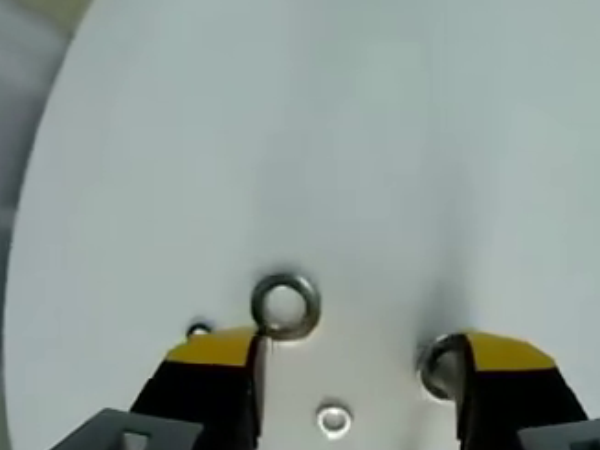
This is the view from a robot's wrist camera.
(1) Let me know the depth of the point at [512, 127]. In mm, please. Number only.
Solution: 196
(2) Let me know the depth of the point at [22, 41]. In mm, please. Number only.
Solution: 215
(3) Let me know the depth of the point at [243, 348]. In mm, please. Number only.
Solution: 98
